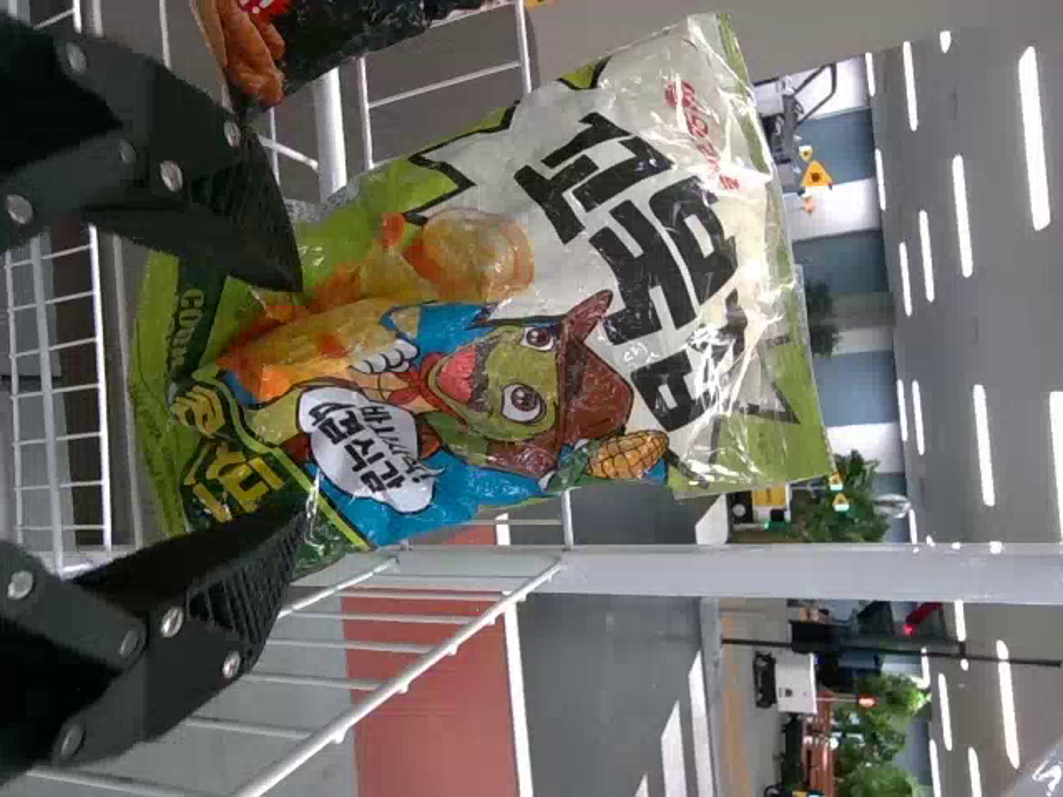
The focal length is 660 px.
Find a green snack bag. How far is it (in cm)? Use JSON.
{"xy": [547, 301], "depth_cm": 19.6}
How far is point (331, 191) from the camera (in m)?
0.287
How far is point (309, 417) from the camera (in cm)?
19.1
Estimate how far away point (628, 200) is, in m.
0.212
